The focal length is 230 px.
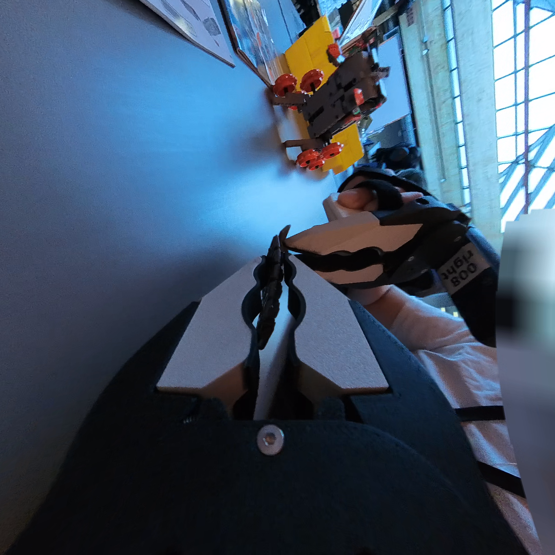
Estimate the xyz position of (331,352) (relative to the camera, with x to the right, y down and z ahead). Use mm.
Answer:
(17, 24, 74)

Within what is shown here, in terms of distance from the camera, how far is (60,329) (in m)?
0.081

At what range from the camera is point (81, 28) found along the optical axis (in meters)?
0.113

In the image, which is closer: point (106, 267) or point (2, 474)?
point (2, 474)

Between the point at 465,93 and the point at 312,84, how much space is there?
21.780ft

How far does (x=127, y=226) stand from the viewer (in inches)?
4.37

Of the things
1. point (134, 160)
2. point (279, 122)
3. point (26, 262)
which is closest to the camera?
point (26, 262)

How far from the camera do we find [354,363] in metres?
0.070

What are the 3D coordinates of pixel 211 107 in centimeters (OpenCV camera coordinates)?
(-5.7, -14.7, 20.2)

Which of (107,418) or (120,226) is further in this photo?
(120,226)

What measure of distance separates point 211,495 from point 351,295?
1.375 feet

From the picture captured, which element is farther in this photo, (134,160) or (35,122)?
(134,160)

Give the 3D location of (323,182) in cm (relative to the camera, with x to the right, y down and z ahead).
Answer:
(11.3, -23.5, 57.8)

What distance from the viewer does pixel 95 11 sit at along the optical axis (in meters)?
0.122

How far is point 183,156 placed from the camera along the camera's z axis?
15.6 centimetres

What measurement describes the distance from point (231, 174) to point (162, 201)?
9.0 cm

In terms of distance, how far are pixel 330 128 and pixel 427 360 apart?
40.4cm

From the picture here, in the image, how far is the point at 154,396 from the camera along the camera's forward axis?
6.2 centimetres

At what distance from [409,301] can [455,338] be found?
0.298ft

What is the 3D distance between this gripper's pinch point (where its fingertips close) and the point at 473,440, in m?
0.316

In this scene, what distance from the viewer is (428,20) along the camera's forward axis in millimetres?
4885

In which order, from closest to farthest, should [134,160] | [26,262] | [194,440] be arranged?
1. [194,440]
2. [26,262]
3. [134,160]

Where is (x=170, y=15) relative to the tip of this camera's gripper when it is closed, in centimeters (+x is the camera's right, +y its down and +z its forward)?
(-7.8, -17.8, 1.9)

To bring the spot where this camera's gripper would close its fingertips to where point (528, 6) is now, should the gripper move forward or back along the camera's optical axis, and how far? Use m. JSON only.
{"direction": "forward", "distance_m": 3.809}

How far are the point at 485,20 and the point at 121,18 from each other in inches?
280.42

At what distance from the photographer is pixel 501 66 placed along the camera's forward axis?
4.795m

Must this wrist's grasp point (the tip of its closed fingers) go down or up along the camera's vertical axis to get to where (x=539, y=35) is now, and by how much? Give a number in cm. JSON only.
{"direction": "up", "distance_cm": 460.7}
